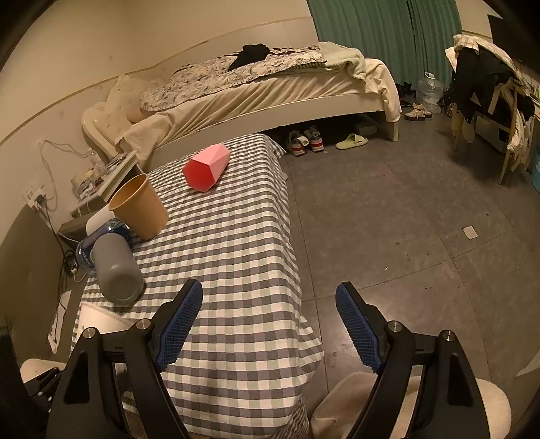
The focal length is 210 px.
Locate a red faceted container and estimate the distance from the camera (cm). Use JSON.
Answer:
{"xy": [206, 166], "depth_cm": 32.8}

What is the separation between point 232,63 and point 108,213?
1670 mm

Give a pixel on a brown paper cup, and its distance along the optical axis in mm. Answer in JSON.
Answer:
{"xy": [139, 211], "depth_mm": 280}

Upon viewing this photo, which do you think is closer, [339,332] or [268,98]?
[339,332]

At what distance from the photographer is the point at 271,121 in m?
1.119

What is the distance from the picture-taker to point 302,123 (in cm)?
133.9

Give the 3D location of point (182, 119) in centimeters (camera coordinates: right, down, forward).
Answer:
(-54.6, -67.0, 109.6)

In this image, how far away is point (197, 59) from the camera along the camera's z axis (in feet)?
6.016

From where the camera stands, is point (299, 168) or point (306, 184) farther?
point (299, 168)

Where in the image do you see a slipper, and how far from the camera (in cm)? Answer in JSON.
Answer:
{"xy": [350, 140], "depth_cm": 128.8}

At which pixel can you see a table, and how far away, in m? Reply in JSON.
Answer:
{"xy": [236, 256], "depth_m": 0.247}

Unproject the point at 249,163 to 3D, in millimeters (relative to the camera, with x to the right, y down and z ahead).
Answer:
(-40, -123, 390)

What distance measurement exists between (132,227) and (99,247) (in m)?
0.073

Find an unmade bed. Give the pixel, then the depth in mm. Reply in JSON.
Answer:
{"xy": [270, 84], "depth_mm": 995}

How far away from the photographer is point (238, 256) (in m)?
0.245

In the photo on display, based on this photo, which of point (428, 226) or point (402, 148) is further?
point (402, 148)

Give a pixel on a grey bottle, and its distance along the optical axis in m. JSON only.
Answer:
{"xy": [116, 269], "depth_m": 0.204}

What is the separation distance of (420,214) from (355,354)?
2.213 feet

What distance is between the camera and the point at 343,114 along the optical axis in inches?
42.79

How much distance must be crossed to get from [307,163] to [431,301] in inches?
40.68

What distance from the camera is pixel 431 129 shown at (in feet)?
4.175

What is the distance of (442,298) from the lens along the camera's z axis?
518mm

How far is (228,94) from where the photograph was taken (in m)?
1.022
